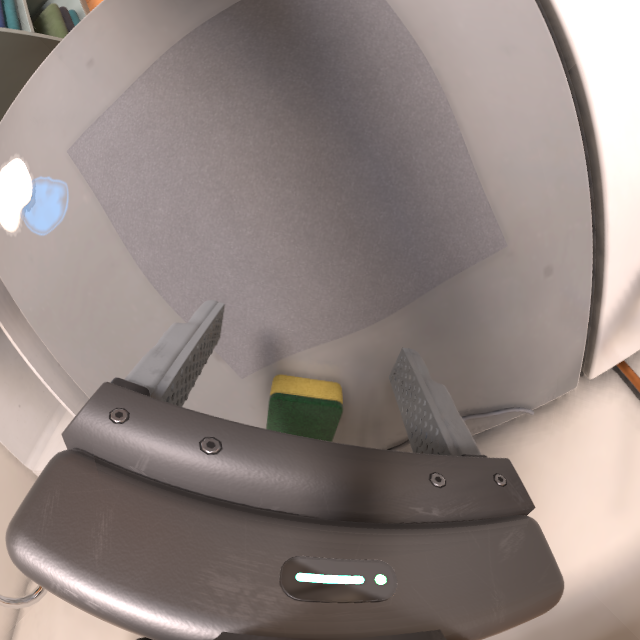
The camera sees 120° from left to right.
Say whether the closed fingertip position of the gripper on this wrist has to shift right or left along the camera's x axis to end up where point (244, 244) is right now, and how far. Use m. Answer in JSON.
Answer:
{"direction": "left", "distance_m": 0.050}

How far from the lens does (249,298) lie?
234mm

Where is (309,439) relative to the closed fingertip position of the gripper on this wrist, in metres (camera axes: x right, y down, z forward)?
(0.002, 0.015, -0.088)

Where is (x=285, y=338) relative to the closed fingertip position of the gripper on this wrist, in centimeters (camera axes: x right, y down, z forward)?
(-2.4, 0.4, 10.1)

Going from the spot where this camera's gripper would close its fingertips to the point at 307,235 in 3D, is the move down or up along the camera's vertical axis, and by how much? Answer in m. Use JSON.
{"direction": "up", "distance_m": 0.070}

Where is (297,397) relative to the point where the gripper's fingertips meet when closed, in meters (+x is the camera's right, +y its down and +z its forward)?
(-0.015, 0.054, 0.100)

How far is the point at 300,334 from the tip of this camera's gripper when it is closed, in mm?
99

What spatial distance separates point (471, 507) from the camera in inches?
2.11

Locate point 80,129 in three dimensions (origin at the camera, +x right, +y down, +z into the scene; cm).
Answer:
(-19.0, -15.1, 15.5)

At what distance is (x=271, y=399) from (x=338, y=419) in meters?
0.062

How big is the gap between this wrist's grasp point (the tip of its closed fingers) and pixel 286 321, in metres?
0.095

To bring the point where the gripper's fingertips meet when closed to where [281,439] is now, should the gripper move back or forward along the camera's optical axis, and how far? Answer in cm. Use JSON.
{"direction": "back", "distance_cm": 9.1}

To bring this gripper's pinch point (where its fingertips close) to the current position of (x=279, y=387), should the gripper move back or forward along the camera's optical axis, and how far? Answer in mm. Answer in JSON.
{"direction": "forward", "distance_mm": 107}

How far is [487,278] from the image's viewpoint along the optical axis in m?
0.222

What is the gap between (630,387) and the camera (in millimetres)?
265

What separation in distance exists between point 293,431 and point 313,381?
52 mm

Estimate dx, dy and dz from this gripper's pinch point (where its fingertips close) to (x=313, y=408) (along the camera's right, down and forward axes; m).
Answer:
(-0.001, 0.064, 0.102)

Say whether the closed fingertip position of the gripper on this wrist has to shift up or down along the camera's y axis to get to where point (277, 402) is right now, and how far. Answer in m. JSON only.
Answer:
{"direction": "down", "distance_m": 0.058}

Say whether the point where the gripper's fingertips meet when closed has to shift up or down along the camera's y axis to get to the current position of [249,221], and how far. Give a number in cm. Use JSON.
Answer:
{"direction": "up", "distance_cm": 8.0}

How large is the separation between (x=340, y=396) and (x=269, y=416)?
0.066 meters
